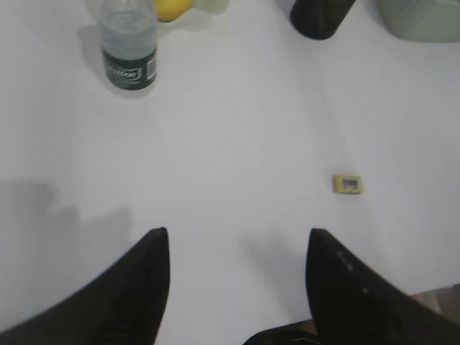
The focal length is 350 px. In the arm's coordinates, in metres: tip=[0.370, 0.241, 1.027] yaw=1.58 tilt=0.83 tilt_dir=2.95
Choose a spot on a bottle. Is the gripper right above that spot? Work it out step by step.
Bottle: pixel (126, 21)
Spot straight below the gripper: (177, 302)
Error right in the picture ≈ -0.072 m
Error up in the picture ≈ 0.236 m
Picture right, in the arm's axes = (cos(yaw), sin(yaw)) = (cos(1.58), sin(1.58)) = (-0.009, 1.000)
Picture up, in the arm's axes = (-sin(yaw), cos(yaw)) = (-1.000, -0.009)
Move = error right × picture right + error up × picture up = -0.072 × (-0.009, 1.000) + 0.236 × (-1.000, -0.009) = (-0.235, -0.074) m
New position = tip + move = (0.370, 0.241) + (-0.235, -0.074) = (0.135, 0.167) m
Length of the move = √((-0.235)² + (-0.074)²) = 0.246 m
Lined up (within 0.02 m)? 0.246 ≥ 0.02, so no
